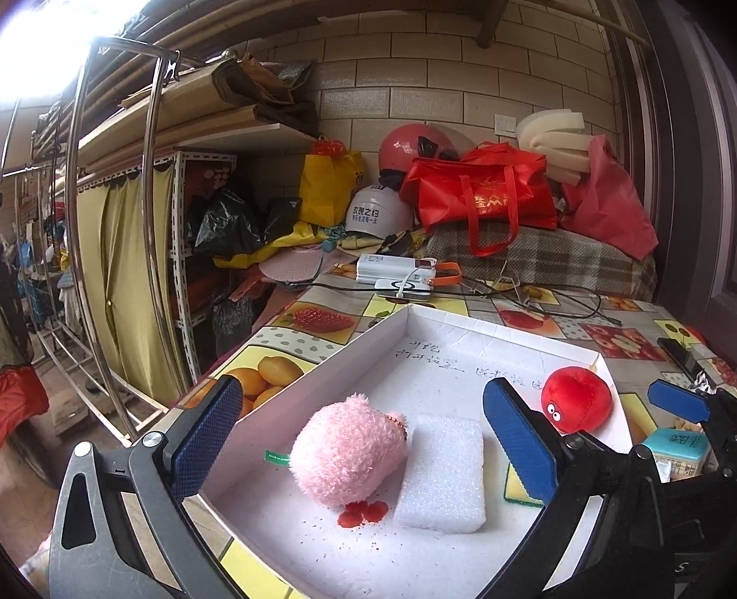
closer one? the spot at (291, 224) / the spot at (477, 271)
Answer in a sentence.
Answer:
Between the spot at (291, 224) and the spot at (477, 271), the one that comes first in depth is the spot at (477, 271).
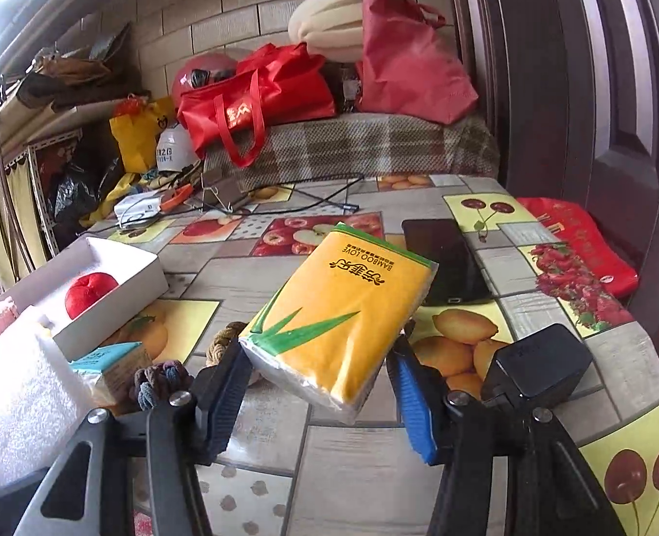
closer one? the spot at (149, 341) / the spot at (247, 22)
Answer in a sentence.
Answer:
Between the spot at (149, 341) and the spot at (247, 22), the one that comes first in depth is the spot at (149, 341).
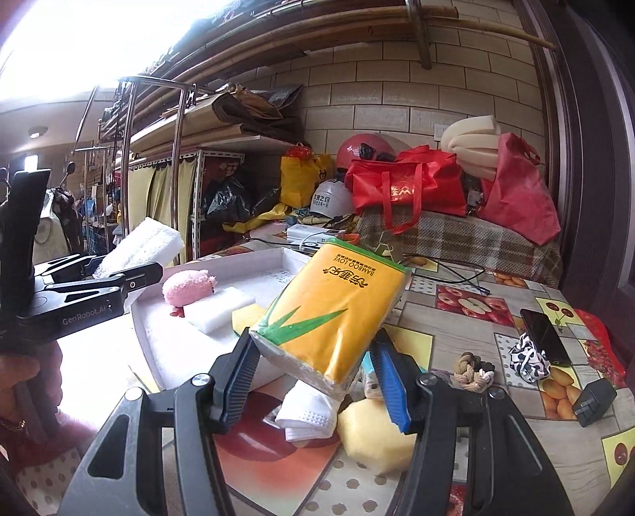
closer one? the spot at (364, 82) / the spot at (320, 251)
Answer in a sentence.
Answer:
Between the spot at (364, 82) and the spot at (320, 251), the one that comes first in depth is the spot at (320, 251).
